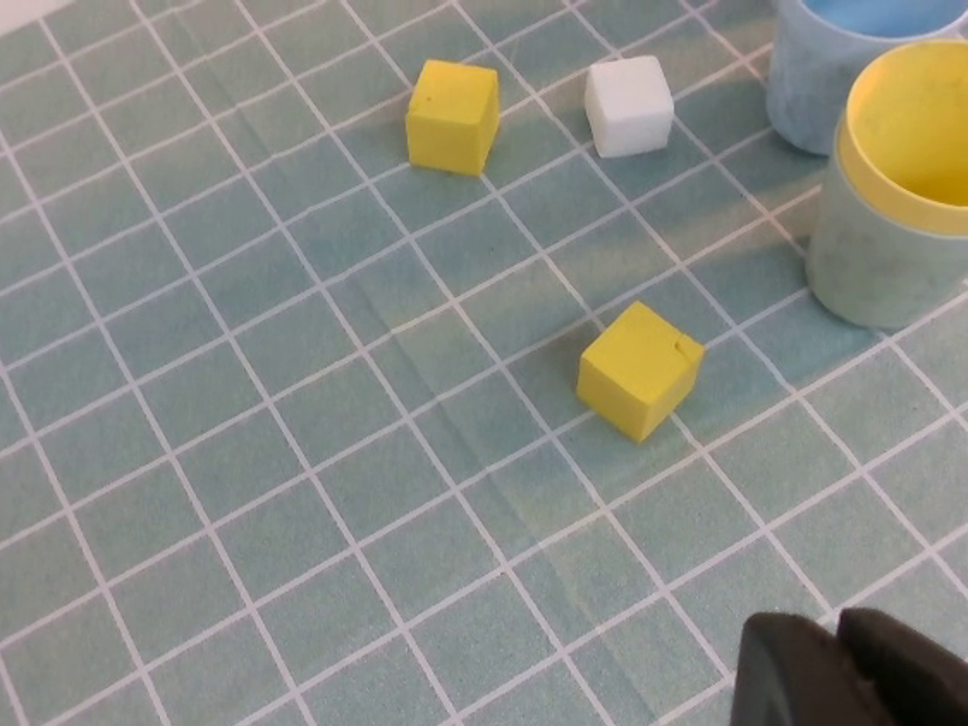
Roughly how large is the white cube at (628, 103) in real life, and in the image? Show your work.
Actual size ≈ 4.3 cm
Edge pixels: (622, 61), (636, 154)
Size in pixels = √((636 - 622)² + (154 - 61)²) = 94 px
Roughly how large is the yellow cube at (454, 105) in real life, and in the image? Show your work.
Actual size ≈ 4.8 cm
Edge pixels: (443, 168), (462, 65)
Size in pixels = √((462 - 443)² + (168 - 65)²) = 105 px
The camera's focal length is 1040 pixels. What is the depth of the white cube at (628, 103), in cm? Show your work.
Depth = focal length · actual size / size in pixels = 1040 · 4.3 / 94 = 47.6 cm
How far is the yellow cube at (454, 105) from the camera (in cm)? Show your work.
Depth = focal length · actual size / size in pixels = 1040 · 4.8 / 105 = 47.5 cm
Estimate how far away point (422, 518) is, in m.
0.435
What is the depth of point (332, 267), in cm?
49.8
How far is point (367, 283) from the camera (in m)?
0.492
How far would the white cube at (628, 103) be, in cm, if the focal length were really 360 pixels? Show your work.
Depth = focal length · actual size / size in pixels = 360 · 4.3 / 94 = 16.5 cm
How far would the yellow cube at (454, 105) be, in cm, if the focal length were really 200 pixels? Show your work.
Depth = focal length · actual size / size in pixels = 200 · 4.8 / 105 = 9.1 cm
